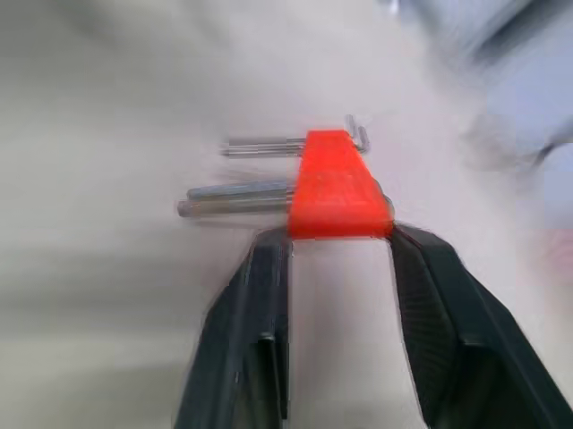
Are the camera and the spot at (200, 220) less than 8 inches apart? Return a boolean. True
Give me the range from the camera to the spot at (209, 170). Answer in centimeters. 14.5
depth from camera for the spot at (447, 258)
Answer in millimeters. 71
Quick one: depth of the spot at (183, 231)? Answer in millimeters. 122
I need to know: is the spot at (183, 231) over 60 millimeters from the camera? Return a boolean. True
